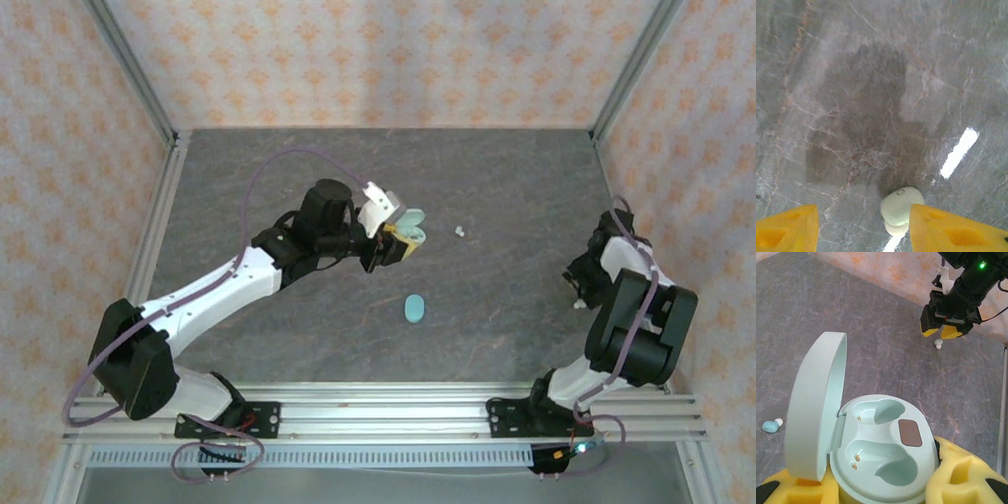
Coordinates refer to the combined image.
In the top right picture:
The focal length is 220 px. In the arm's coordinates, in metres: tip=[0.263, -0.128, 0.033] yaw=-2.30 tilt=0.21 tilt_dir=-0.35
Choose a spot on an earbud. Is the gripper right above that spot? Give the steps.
Earbud: at (901, 208)
Going straight down, the gripper lands at: (867, 189)
Offset right in the image ≈ 0.017 m
Offset up in the image ≈ -0.002 m
Image right, in the arm's axes = (cos(yaw), sin(yaw)) = (cos(-2.30), sin(-2.30)) = (-0.666, -0.746)
Image up, in the arm's axes = (-sin(yaw), cos(yaw)) = (0.746, -0.666)
Move = offset right × image right + offset up × image up = 0.017 × (-0.666, -0.746) + (-0.002) × (0.746, -0.666) = (-0.013, -0.011) m
Target = tip + move = (0.263, -0.128) + (-0.013, -0.011) = (0.250, -0.139) m
Length of the move = √((-0.013)² + (-0.011)²) = 0.017 m
Lined up (within 0.02 m)? 0.017 < 0.02, so yes
